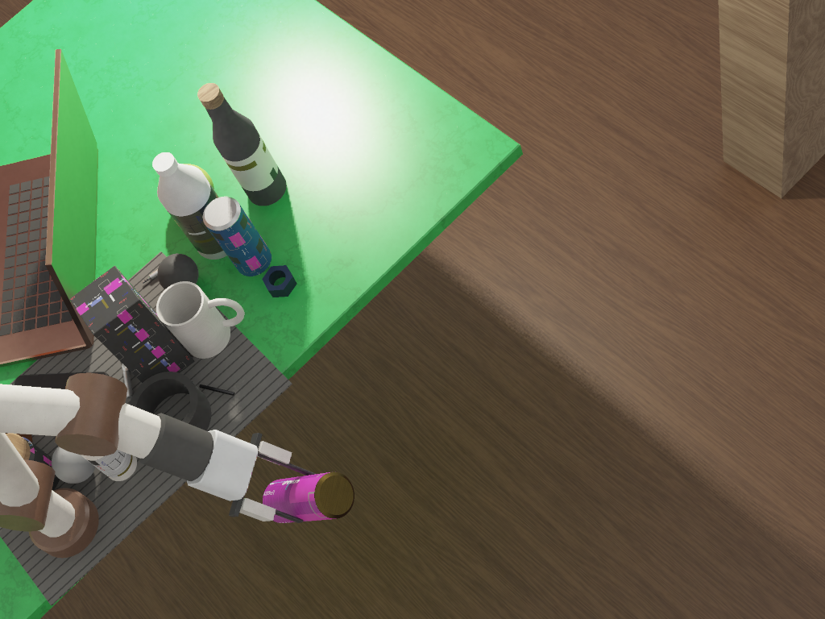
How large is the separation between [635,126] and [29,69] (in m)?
1.29

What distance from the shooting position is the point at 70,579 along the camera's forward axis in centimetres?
160.8

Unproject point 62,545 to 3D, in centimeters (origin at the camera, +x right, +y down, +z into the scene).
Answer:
(-44.4, 29.9, 159.3)

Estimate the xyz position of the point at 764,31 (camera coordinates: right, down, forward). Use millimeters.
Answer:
(604, -478, 2158)

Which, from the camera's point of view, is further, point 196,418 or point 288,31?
point 288,31

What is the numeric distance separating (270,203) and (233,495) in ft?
1.76

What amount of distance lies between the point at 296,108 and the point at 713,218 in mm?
1055

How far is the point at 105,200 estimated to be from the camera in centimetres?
188.9

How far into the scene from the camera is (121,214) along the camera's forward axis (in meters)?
1.87

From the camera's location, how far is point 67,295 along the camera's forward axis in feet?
5.37

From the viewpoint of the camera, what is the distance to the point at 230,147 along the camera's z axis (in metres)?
1.69

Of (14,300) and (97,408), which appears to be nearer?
(97,408)

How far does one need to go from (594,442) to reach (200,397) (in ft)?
3.28

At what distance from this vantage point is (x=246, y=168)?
1731 millimetres

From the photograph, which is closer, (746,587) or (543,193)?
(746,587)

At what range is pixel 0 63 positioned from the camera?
2078mm

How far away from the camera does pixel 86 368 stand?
1.75 meters
